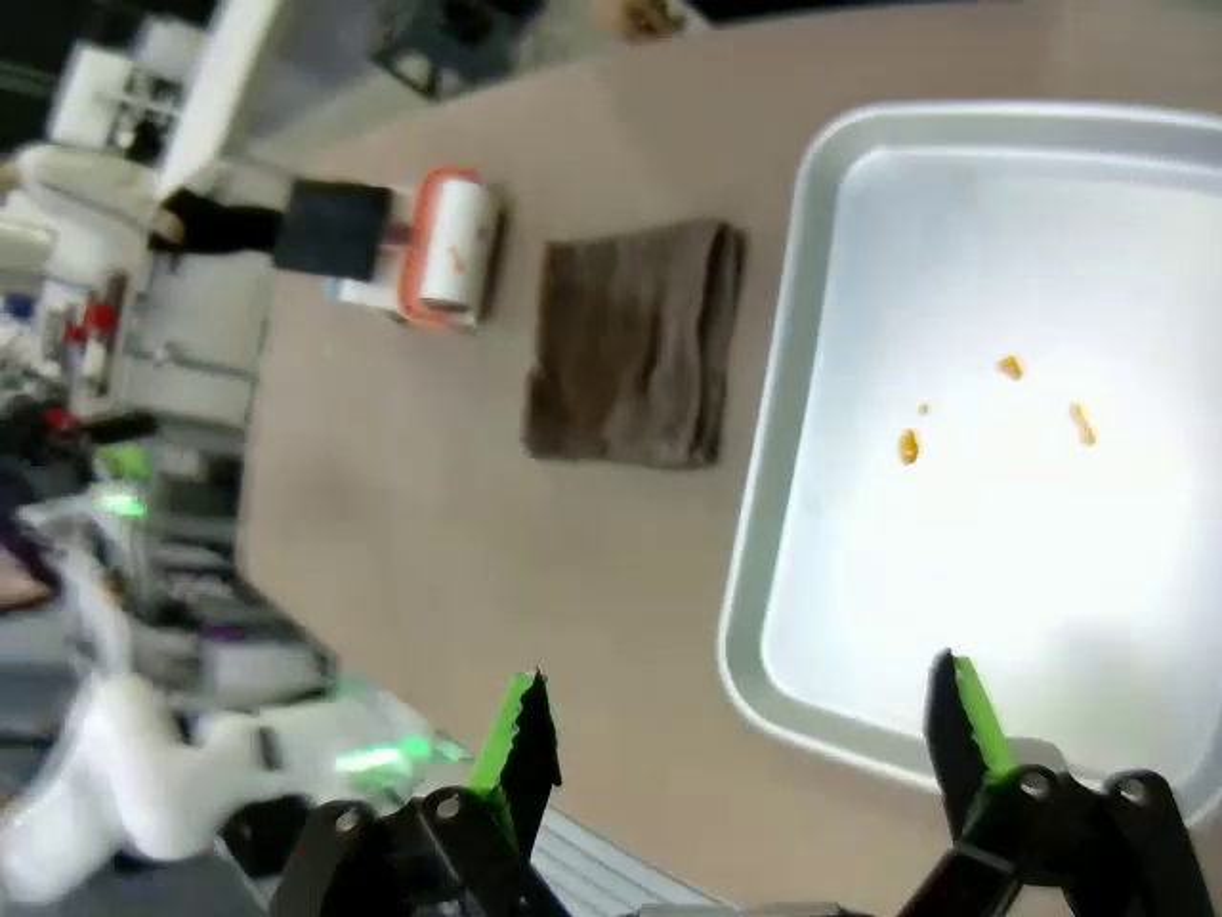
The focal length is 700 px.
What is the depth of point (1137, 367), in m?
0.26
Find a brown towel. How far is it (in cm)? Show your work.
Location: (625, 386)
Opposite edges: (618, 459), (646, 232)
Size in the image = √((646 − 618)² + (459 − 232)²) = 229 px
Real size ≈ 15.4 cm
Distance from the camera = focal length × real size / size in the image = 700 × 15.4 / 229 = 47.1 cm
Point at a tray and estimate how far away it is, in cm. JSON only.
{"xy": [965, 237], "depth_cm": 32.4}
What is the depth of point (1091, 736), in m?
0.26
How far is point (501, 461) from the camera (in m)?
0.54
